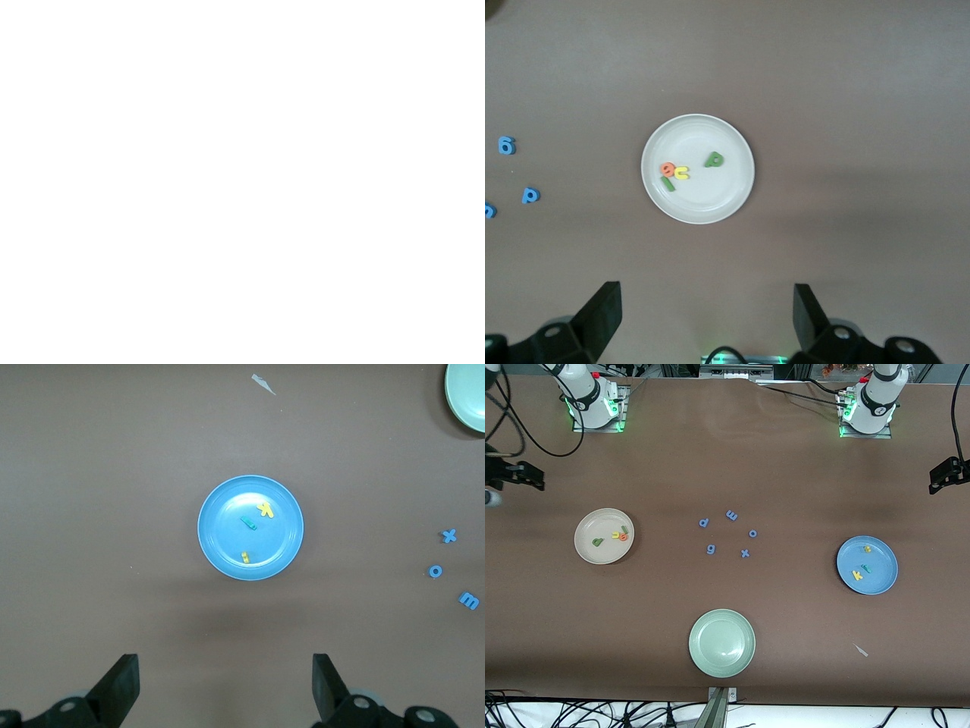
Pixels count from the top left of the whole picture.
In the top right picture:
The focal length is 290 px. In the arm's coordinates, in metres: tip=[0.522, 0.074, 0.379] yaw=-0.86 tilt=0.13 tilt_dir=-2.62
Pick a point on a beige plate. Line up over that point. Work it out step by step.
Beige plate: at (698, 125)
Going straight down, the gripper lands at: (726, 166)
Gap right in the picture: about -0.047 m
Gap up in the picture: about 0.074 m
Picture right, in the arm's axes = (cos(yaw), sin(yaw)) = (cos(-0.86), sin(-0.86)) = (0.652, -0.758)
Picture up, in the arm's axes = (-sin(yaw), cos(yaw)) = (0.758, 0.652)
Move = gap right * picture right + gap up * picture up = -0.047 * (0.652, -0.758) + 0.074 * (0.758, 0.652) = (0.025, 0.084) m
New position = tip + move = (0.522, 0.074) + (0.025, 0.084) = (0.547, 0.158) m
Length of the move = sqrt(0.025^2 + 0.084^2) = 0.088 m
Lined up already (within 0.02 m)? 0.088 >= 0.02, so no
